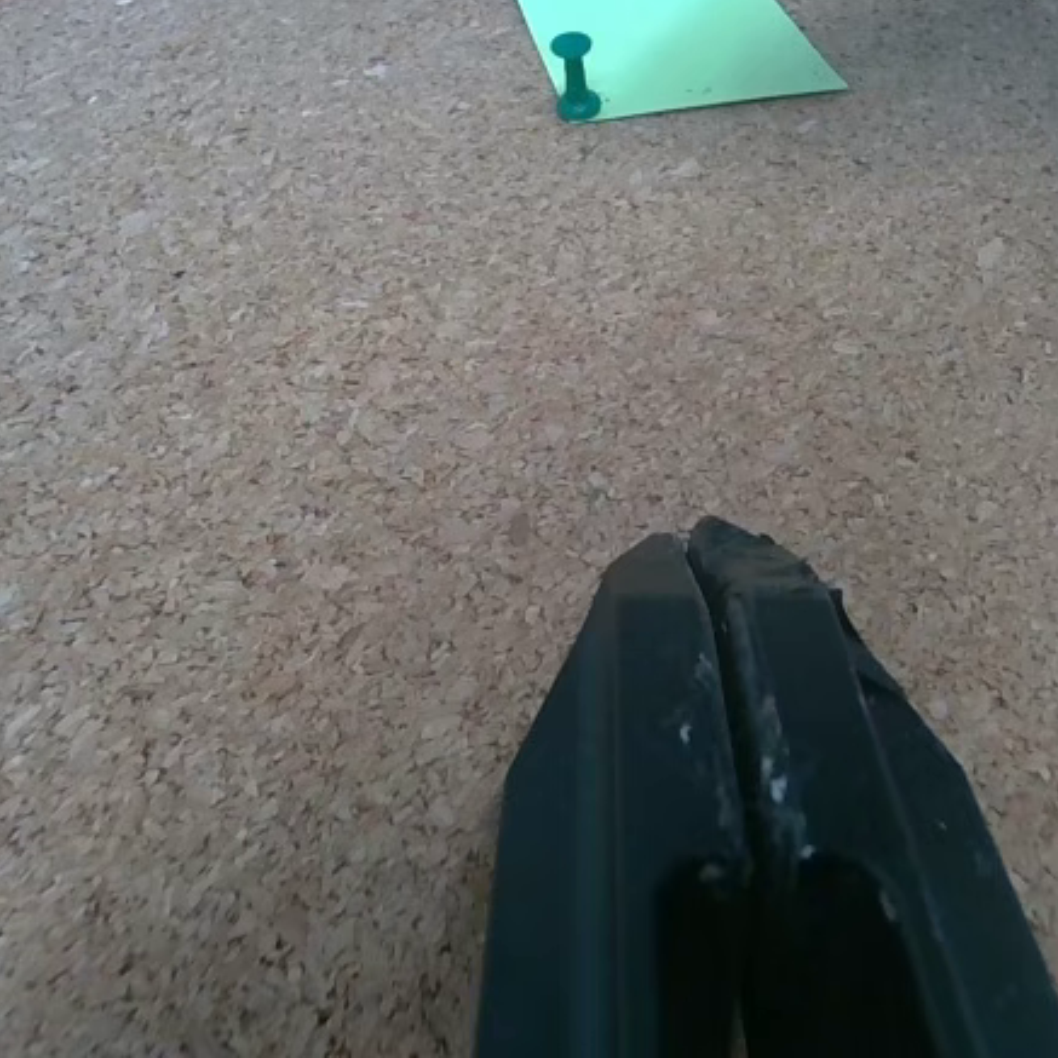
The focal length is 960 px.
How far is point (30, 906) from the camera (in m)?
0.084
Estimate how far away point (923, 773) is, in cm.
6.6
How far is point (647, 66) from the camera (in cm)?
17.4
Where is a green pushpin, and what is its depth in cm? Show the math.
Position in the image: (572, 78)
Edge pixels: (570, 32), (579, 118)
Size in pixels = √((579 − 570)² + (118 − 32)²) = 86 px
Physical size ≈ 1.4 cm
Distance = focal length × physical size / size in pixels = 960 × 1.4 / 86 = 15.6 cm
